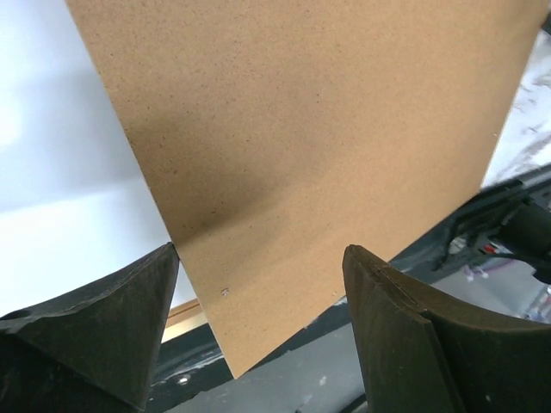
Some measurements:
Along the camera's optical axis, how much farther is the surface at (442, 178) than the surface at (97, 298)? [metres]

By about 0.191 m.

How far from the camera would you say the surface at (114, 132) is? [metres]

About 0.164 m.

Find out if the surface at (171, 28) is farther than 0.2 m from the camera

No

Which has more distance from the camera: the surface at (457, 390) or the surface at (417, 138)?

The surface at (417, 138) is deeper.

